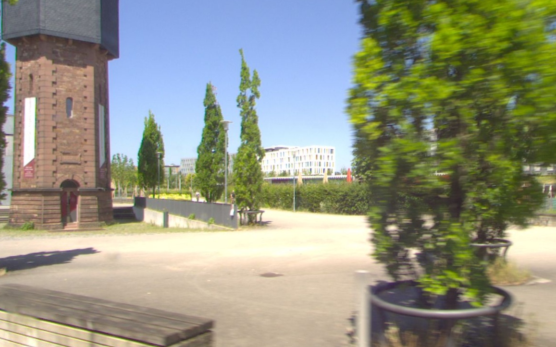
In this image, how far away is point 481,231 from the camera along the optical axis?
25.8 ft

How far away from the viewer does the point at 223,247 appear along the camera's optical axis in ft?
44.8

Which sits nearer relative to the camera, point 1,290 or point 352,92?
point 352,92

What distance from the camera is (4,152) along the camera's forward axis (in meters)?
9.85

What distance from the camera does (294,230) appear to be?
1828cm

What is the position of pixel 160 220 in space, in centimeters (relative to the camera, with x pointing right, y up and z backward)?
(-784, -310, -3368)

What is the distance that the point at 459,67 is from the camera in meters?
3.05

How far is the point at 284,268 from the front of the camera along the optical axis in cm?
1039

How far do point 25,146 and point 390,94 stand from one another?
115 feet

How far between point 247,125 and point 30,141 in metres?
20.5

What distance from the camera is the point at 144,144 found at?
4497cm

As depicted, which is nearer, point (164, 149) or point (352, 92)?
point (352, 92)

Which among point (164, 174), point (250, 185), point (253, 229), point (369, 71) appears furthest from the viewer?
point (164, 174)

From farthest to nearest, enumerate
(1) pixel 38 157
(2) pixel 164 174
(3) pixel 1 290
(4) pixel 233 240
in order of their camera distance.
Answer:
1. (2) pixel 164 174
2. (1) pixel 38 157
3. (4) pixel 233 240
4. (3) pixel 1 290

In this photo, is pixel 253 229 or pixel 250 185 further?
pixel 250 185

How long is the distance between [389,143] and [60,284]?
6.47 m

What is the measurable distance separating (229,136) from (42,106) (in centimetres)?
1473

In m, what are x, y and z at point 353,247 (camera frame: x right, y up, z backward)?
(2.17, -2.03, -13.28)

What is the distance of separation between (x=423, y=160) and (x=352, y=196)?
29.0m

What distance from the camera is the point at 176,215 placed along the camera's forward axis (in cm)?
2854

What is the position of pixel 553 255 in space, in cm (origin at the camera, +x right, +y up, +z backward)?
(652, -187, -1034)

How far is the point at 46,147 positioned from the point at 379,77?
110ft

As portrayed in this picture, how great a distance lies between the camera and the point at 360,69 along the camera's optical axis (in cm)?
359
